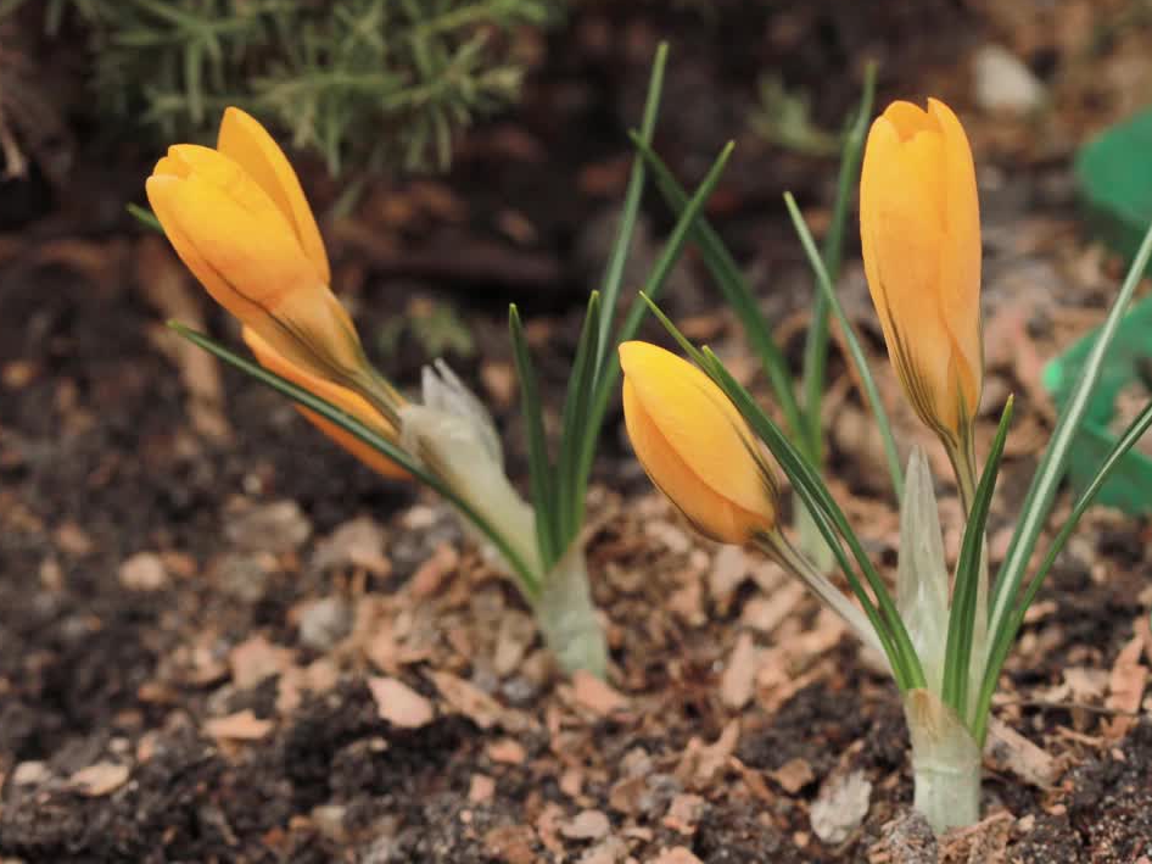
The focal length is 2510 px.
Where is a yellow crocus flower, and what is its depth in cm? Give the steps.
Location: (924, 258)
Opposite edges: (906, 102), (950, 442)
Size in pixels = sqrt((950 - 906)**2 + (442 - 102)**2) = 343 px
Real size ~ 3.7 cm
Depth = focal length * real size / size in pixels = 2510 * 3.7 / 343 = 27.1 cm
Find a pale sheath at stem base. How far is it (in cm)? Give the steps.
Location: (507, 512)
Opposite edges: (423, 374), (604, 674)
Size in pixels = sqrt((604 - 423)**2 + (674 - 374)**2) = 350 px
Real size ~ 4.5 cm
Depth = focal length * real size / size in pixels = 2510 * 4.5 / 350 = 32.3 cm
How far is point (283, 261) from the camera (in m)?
0.285
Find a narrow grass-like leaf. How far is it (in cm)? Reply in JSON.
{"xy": [1062, 453], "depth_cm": 28.6}
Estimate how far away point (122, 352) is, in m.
0.408
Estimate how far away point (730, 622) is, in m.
0.349
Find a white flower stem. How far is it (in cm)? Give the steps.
Location: (944, 763)
Opposite edges: (922, 687), (957, 826)
Size in pixels = sqrt((957 - 922)**2 + (826 - 687)**2) = 143 px
Real size ~ 1.7 cm
Depth = focal length * real size / size in pixels = 2510 * 1.7 / 143 = 29.8 cm
